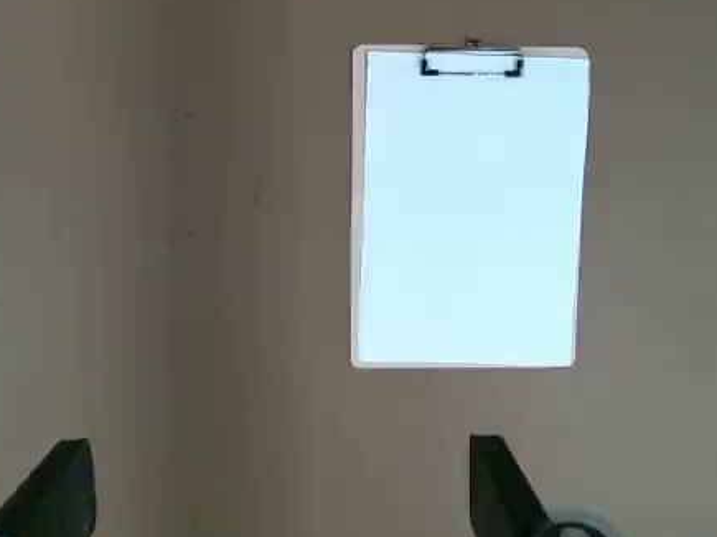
- From the camera, how far is the clipboard? Measure in inches. Tell me briefly.
- About 24.1 inches.
- Would you mind estimating how wide the clipboard is? Measure in inches. Tell me briefly.
- Looks like 8.7 inches.
